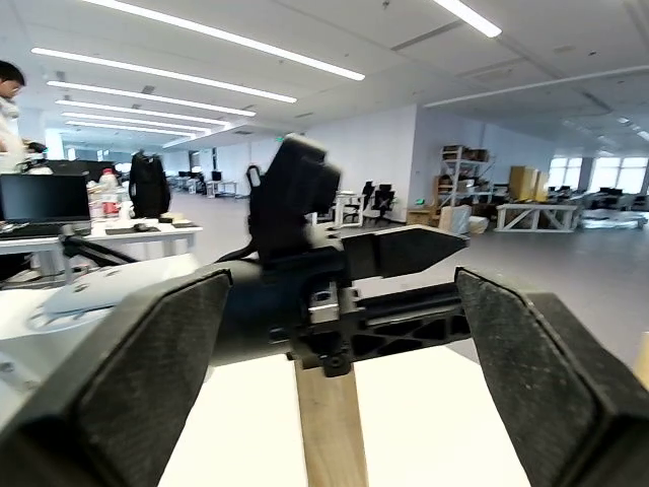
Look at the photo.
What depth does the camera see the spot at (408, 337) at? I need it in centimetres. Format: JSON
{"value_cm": 12.1}
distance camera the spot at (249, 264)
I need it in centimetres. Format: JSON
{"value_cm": 13.9}
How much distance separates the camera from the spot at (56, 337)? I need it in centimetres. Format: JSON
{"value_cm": 11.3}
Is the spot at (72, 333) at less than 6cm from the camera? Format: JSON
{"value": false}
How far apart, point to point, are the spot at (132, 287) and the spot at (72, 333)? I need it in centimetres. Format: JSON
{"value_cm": 2.5}
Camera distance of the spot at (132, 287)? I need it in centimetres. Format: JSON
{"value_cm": 12.6}
